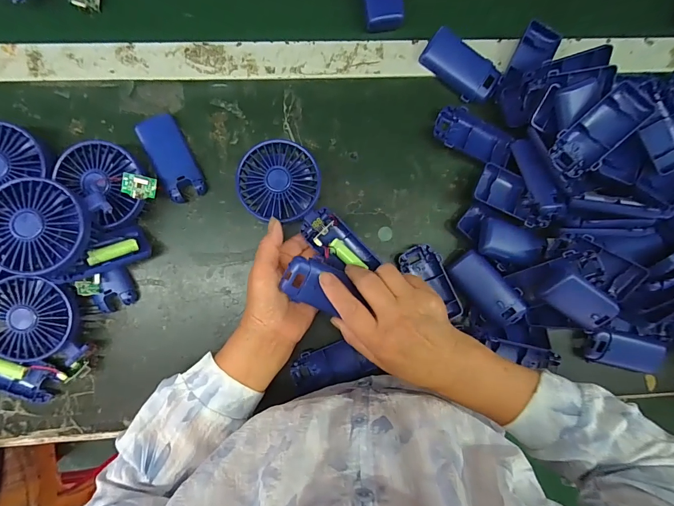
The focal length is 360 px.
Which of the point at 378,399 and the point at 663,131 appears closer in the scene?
the point at 378,399

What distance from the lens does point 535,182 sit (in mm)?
404

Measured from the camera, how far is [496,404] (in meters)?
0.324

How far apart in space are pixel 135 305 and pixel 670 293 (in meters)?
0.576

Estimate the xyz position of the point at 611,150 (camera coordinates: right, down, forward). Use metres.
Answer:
(0.267, -0.099, 0.370)

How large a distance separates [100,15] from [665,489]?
2.272ft

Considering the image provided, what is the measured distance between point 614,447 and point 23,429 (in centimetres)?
59.4

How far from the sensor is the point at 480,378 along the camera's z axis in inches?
13.00

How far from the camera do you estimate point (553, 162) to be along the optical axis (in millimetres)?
392

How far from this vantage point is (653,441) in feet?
0.974

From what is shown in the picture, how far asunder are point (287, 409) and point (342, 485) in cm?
8.6

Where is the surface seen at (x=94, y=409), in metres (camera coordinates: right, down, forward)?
(-0.281, 0.181, 0.403)

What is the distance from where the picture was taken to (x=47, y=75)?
395 mm

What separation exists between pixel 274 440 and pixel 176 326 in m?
0.196

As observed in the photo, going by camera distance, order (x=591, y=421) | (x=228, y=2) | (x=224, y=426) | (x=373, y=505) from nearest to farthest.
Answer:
(x=373, y=505), (x=591, y=421), (x=224, y=426), (x=228, y=2)

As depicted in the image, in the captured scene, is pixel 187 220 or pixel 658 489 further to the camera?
pixel 187 220

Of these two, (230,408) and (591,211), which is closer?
(230,408)

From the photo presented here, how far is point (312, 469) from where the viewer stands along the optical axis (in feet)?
0.862

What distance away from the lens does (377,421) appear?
0.294 metres

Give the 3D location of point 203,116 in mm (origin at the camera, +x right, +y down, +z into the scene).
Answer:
(-152, -153, 415)

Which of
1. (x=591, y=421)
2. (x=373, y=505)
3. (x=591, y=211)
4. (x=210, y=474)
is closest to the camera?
(x=373, y=505)

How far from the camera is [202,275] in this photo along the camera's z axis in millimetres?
415

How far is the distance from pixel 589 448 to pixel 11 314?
1.787ft
